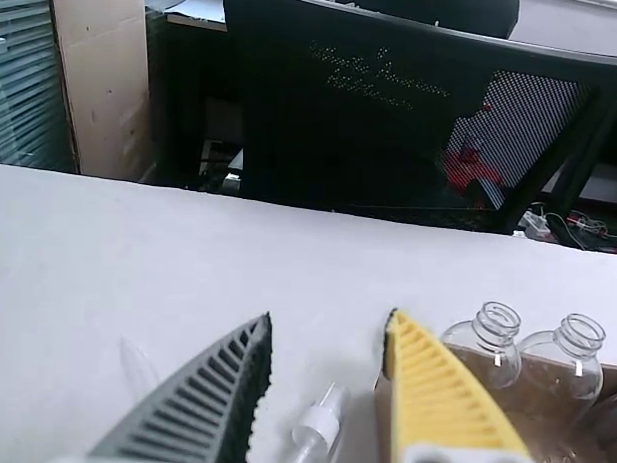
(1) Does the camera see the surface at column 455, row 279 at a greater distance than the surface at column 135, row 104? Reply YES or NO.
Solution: NO.
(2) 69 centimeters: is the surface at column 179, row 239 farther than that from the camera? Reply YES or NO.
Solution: NO.
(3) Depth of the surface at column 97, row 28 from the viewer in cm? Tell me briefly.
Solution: I'd estimate 104.2 centimeters.
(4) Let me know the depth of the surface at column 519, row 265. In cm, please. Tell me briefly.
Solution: 45.8 centimeters, roughly.
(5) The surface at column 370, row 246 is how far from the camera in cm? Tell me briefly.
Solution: 44.9 centimeters, roughly.
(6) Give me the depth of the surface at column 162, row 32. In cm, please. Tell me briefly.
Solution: The camera is 143.1 centimeters from the surface at column 162, row 32.
